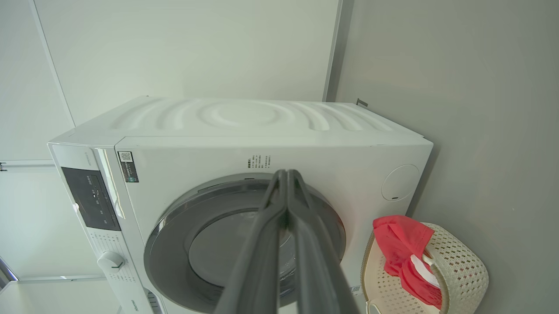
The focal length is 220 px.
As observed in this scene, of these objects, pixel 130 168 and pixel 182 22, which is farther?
pixel 182 22

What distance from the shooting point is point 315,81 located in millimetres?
878

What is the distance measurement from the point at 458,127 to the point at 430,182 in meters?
0.14

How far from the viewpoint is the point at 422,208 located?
529 mm

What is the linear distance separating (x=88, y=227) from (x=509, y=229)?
794mm

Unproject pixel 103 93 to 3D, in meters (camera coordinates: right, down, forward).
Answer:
(-0.657, -0.290, 0.793)

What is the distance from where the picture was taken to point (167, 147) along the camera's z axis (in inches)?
14.83

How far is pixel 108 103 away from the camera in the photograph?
80.8 cm

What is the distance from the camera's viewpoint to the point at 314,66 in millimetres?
848

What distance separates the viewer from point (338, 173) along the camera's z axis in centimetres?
43.5

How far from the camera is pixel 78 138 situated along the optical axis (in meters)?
0.38

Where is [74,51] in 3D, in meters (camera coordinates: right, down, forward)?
(-0.710, -0.412, 0.717)

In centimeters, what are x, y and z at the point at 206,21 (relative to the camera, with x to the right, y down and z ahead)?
(-24.7, -50.8, 72.9)

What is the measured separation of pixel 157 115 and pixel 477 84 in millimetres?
686

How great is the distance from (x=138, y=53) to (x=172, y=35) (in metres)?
0.14

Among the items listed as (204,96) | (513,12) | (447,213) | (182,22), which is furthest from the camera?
(204,96)

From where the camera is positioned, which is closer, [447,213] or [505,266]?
[505,266]

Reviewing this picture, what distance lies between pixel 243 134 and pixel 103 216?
329 mm

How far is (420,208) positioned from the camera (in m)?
0.54

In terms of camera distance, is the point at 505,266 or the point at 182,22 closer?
the point at 505,266

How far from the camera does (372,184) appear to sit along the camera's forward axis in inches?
17.95

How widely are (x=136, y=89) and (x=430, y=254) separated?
1.01 metres

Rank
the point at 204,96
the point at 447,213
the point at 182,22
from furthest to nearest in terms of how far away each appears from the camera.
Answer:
the point at 204,96, the point at 182,22, the point at 447,213
